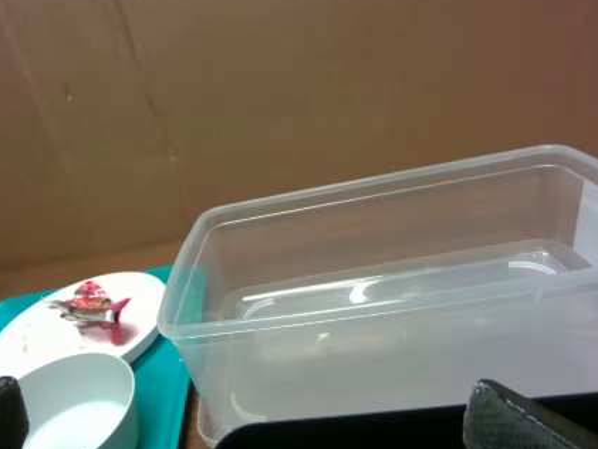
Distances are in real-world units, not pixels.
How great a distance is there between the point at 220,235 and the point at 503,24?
391 mm

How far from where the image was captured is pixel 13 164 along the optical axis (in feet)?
1.930

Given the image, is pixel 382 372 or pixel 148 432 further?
pixel 148 432

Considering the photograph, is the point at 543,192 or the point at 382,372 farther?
the point at 543,192

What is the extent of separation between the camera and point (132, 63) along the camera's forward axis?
0.538 meters

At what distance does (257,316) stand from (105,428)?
16.0cm

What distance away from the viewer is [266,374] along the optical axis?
282 mm

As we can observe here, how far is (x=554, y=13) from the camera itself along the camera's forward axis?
53.5 centimetres

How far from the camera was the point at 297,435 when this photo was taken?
0.263m

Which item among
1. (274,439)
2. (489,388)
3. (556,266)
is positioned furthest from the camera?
(556,266)

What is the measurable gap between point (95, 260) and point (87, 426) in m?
0.336

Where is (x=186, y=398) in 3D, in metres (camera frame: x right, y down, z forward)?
(-0.086, 0.133, 0.340)

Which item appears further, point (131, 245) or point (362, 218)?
point (131, 245)

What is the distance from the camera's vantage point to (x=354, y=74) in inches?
21.85

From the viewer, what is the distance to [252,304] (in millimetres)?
442

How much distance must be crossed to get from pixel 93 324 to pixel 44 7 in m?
0.369

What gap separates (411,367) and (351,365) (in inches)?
1.39

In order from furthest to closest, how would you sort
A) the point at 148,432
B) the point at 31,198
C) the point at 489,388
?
the point at 31,198
the point at 148,432
the point at 489,388

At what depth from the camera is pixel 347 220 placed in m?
0.429

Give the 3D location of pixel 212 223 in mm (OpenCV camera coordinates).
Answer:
(-79, 0, 411)

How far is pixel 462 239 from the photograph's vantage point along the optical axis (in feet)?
1.451

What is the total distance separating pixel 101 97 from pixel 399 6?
365 millimetres

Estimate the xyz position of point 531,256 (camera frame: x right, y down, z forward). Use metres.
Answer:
(0.203, 0.029, 0.431)
